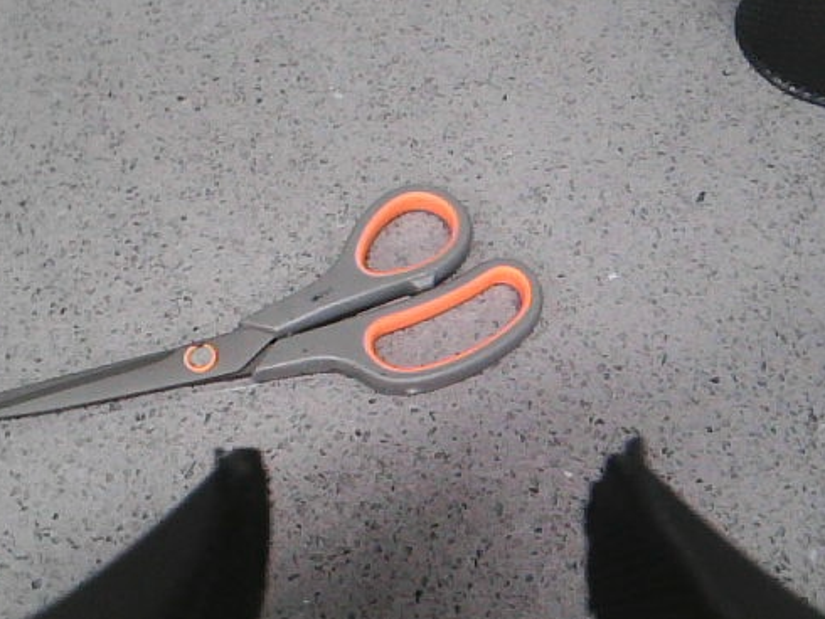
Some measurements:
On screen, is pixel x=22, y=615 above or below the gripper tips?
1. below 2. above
1. below
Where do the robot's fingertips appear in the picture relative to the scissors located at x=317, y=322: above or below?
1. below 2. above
1. below
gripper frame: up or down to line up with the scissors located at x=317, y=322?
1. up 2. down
2. down
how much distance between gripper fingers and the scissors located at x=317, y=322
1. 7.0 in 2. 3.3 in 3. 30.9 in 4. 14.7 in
1. 7.0 in
